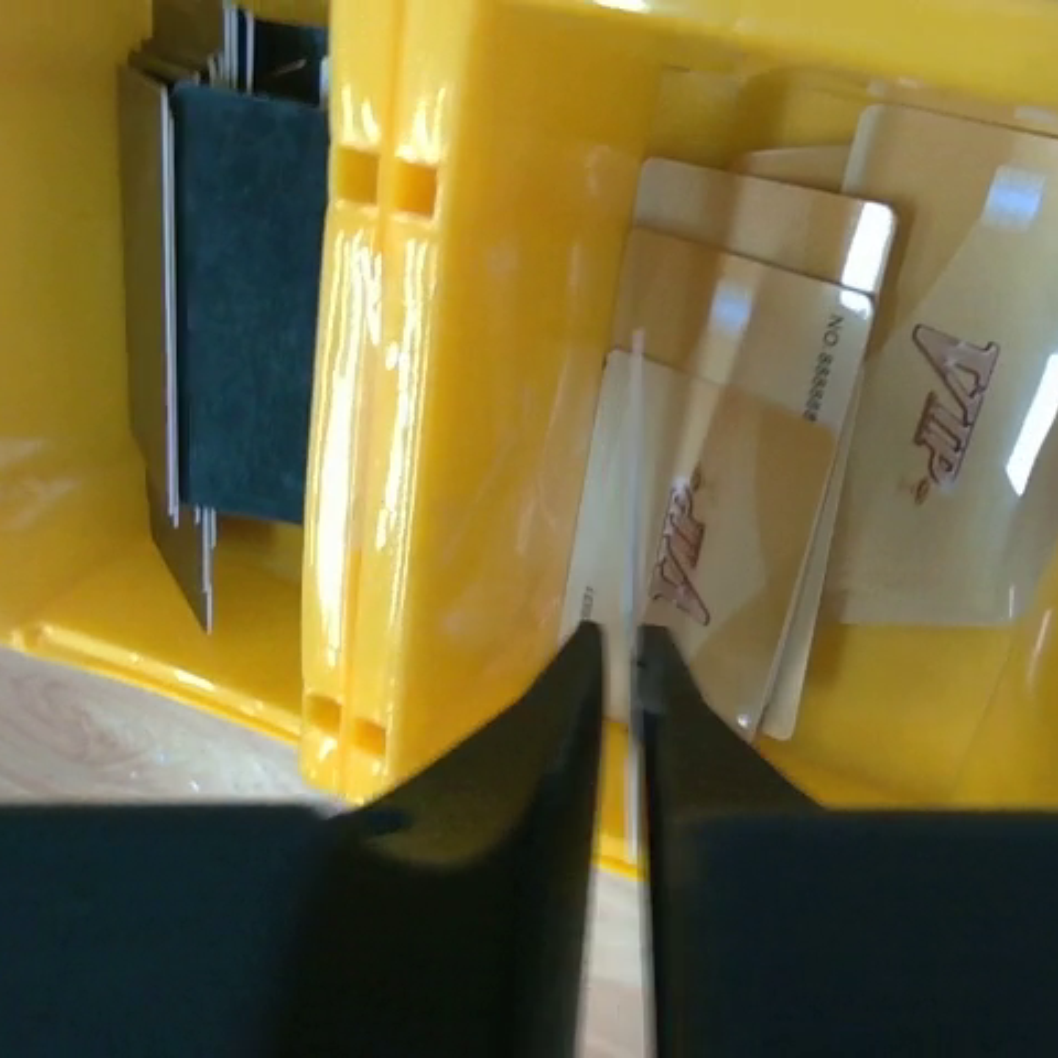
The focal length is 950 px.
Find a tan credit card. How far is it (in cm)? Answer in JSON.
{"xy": [1039, 214], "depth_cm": 16.4}
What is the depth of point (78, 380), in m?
0.214
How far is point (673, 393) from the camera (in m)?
0.189
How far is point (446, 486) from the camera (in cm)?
14.6
